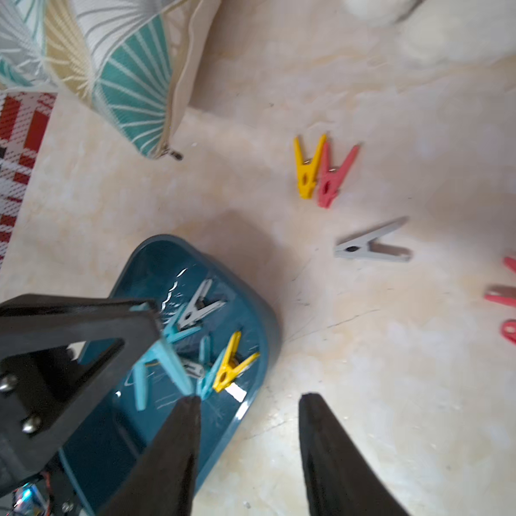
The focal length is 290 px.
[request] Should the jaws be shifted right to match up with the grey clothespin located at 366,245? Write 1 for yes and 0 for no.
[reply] 1
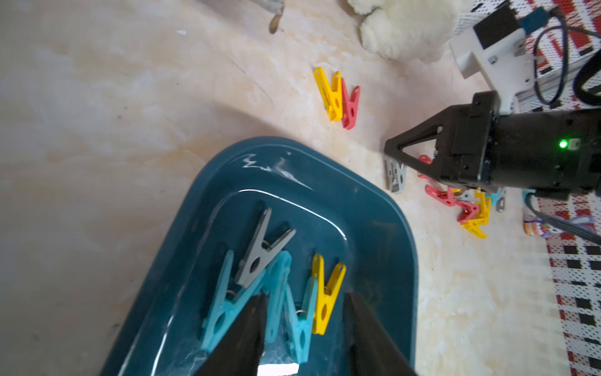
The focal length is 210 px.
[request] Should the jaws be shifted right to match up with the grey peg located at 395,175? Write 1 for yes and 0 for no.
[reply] 1
